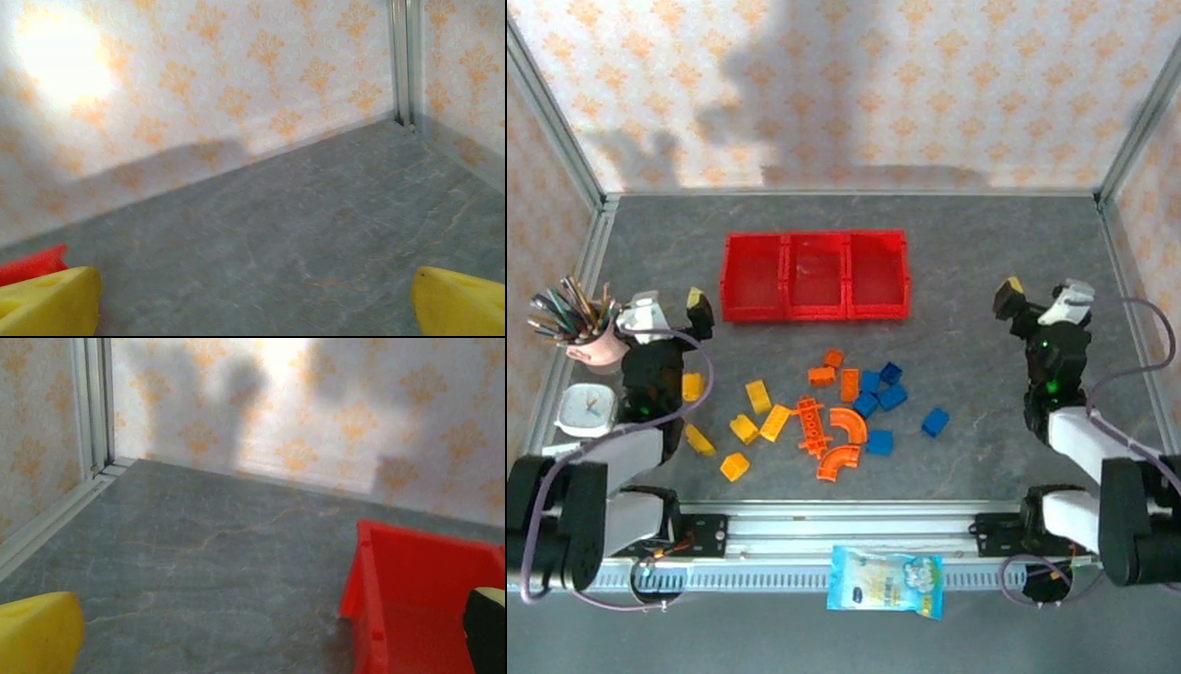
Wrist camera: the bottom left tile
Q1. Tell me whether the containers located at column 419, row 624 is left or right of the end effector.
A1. Right.

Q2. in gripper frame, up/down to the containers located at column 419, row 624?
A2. 0.195m down.

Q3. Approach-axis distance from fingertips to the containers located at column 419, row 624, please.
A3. Approx. 0.173m.

